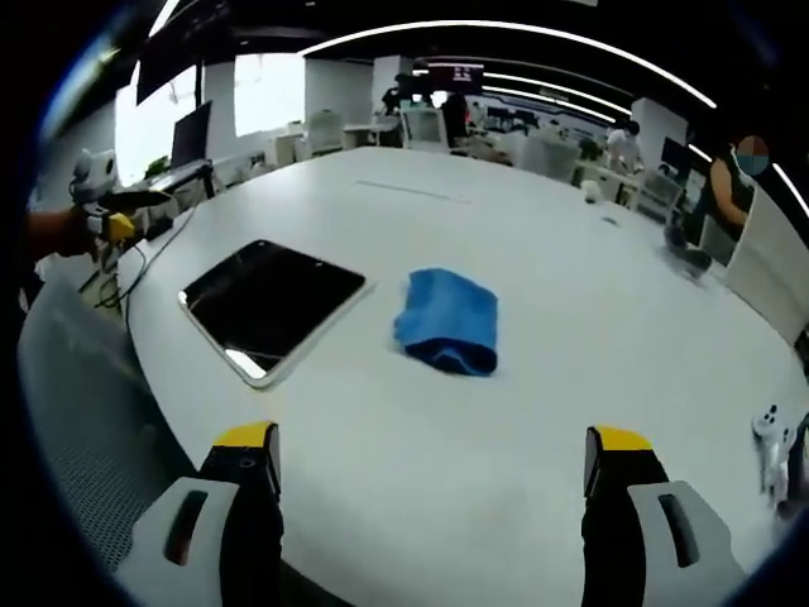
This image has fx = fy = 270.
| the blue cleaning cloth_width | 8.5 cm |
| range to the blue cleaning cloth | 20.3 cm |
